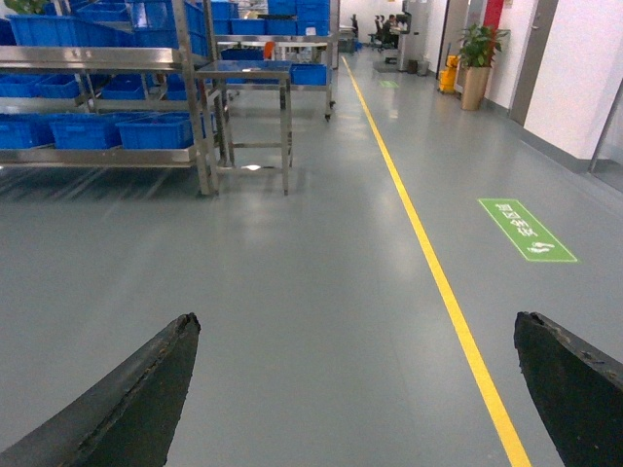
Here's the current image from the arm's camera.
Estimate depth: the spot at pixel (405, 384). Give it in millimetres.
Roughly 1299 millimetres.
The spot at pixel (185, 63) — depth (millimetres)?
Close to 2148 millimetres.
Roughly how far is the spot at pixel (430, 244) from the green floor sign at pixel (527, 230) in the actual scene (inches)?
Estimated: 24.8 inches.
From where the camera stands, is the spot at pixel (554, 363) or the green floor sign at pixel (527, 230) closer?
The spot at pixel (554, 363), by the look of it.
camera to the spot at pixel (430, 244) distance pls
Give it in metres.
Depth: 2.089 metres.
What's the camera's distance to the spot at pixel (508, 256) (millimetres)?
Looks like 1999 millimetres.
